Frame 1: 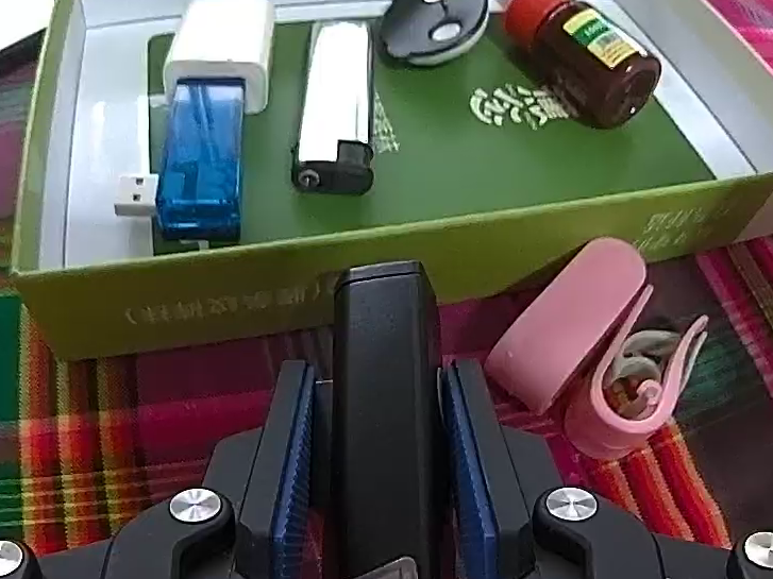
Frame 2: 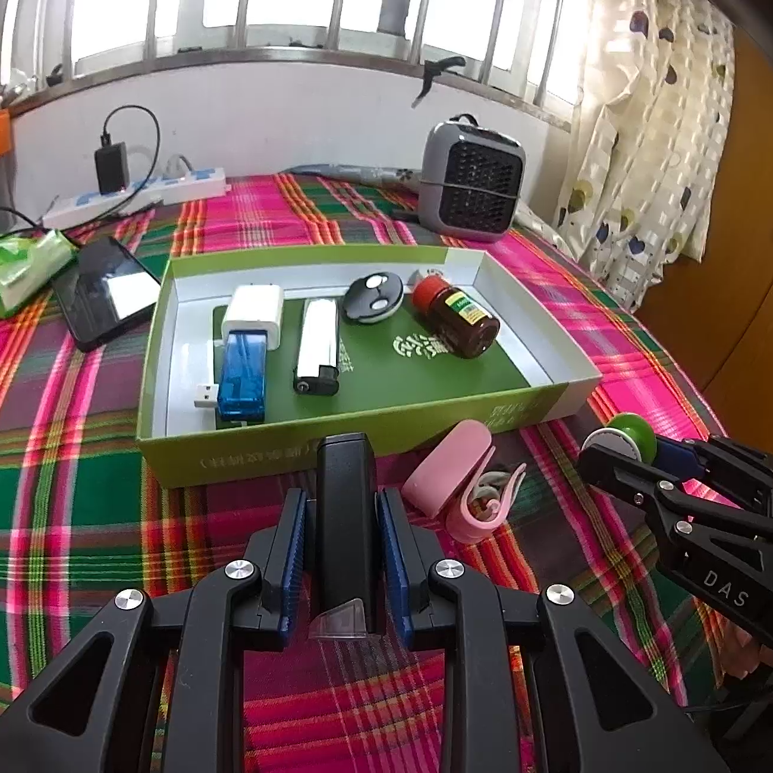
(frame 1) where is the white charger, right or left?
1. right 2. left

2. left

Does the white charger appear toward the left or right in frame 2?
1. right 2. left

2. left

